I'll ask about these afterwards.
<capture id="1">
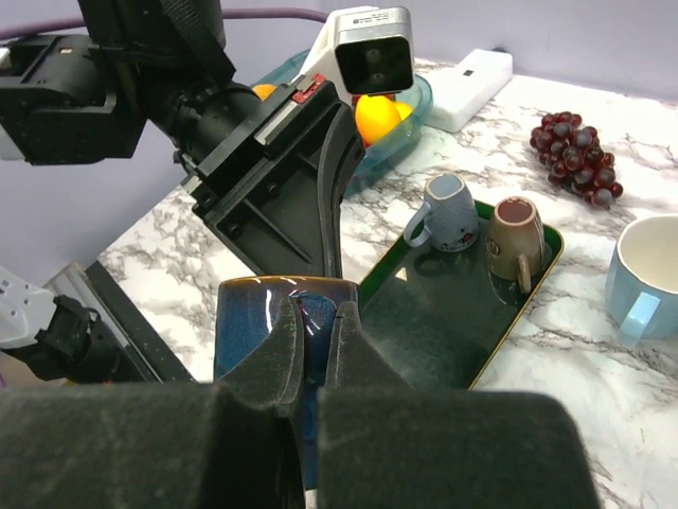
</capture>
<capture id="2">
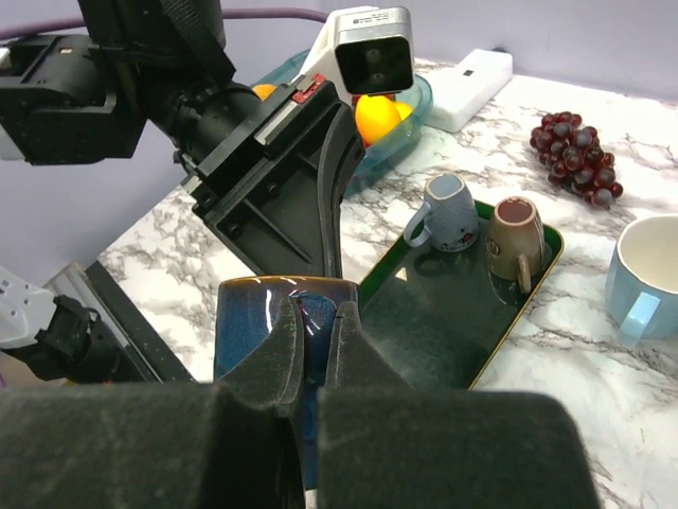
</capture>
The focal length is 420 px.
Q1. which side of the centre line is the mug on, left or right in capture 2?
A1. Right

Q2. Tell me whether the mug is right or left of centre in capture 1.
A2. Right

